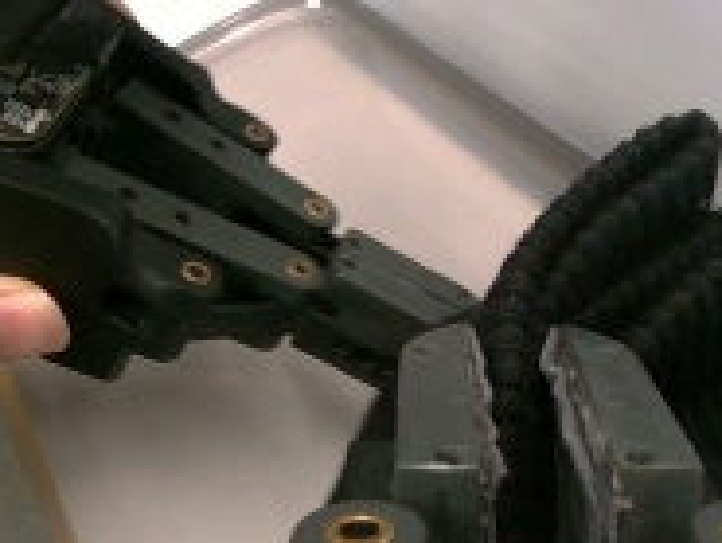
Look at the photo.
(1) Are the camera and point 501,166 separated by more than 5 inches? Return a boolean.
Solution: true
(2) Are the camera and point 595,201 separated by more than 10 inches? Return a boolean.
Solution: false
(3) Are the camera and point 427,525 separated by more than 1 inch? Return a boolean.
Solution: true
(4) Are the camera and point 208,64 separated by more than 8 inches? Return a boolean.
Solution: true
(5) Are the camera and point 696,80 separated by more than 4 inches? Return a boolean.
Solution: true
